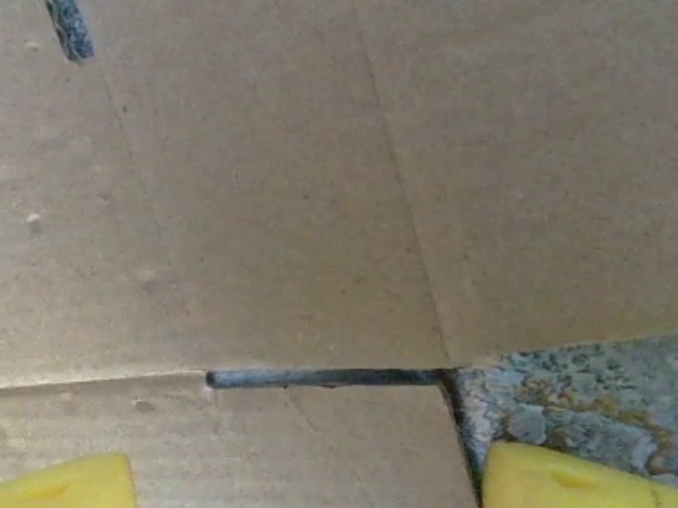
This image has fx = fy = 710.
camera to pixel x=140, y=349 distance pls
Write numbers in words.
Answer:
Eleven centimetres.
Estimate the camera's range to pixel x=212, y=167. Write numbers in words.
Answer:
Nine centimetres.
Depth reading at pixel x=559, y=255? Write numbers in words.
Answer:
Eight centimetres.
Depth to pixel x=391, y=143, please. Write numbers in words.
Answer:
Eight centimetres.
